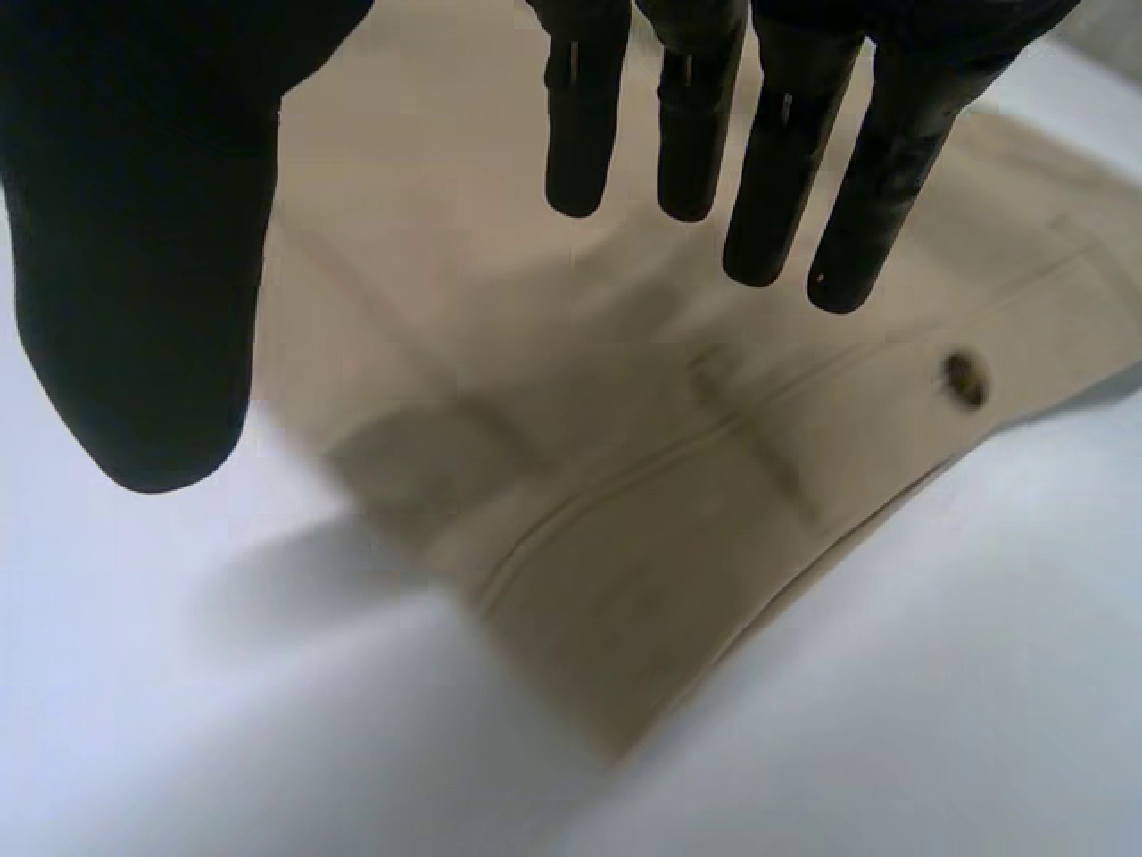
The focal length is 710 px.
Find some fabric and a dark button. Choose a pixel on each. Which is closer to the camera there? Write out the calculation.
Fabric: pixel (589, 409), depth ≈ 19.0 cm
Dark button: pixel (964, 377), depth ≈ 23.4 cm
Compare the depths: 19.0 < 23.4
Answer: fabric
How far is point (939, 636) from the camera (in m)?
0.175
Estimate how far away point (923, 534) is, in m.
0.193
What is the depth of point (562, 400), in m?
0.191
